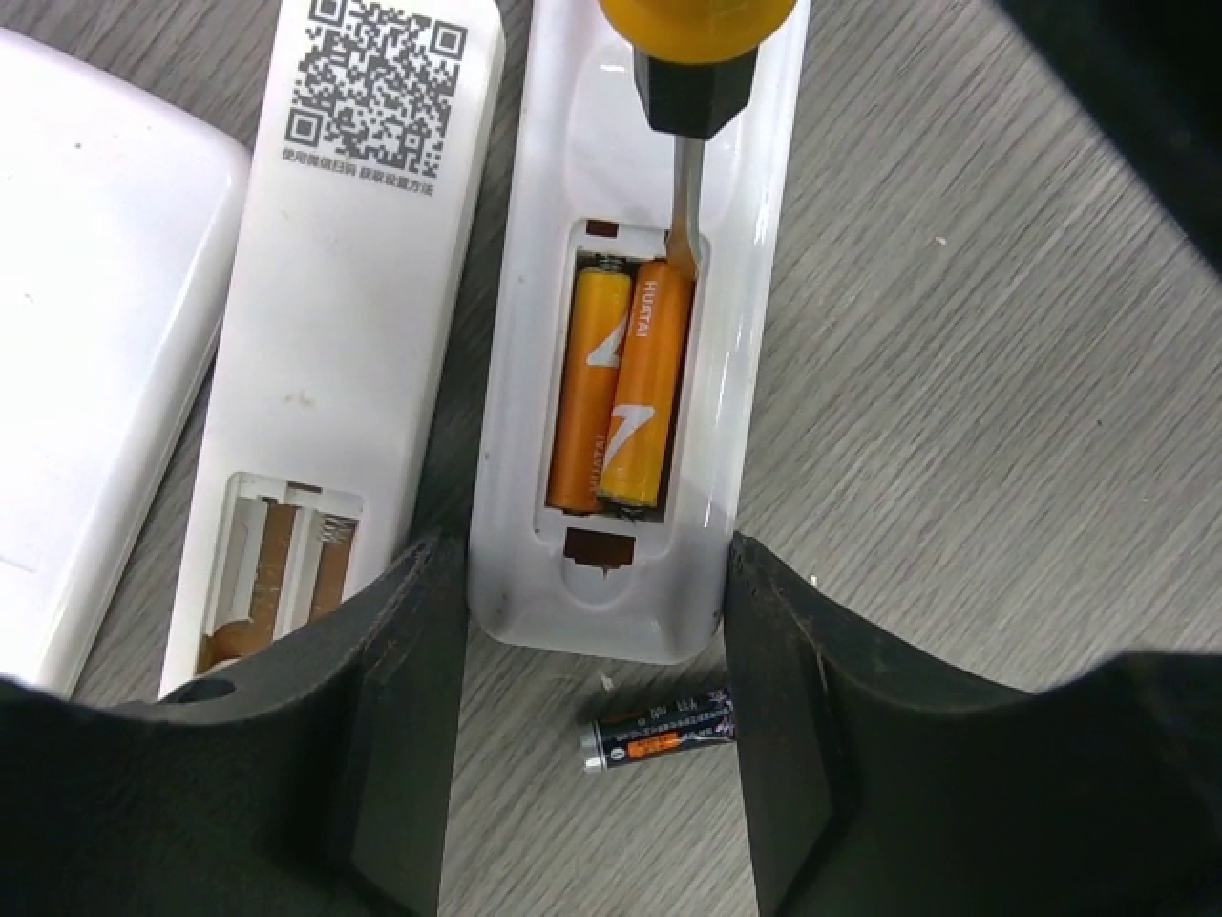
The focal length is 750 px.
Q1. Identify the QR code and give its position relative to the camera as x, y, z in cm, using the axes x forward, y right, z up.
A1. [12.2, -3.8, 6.5]

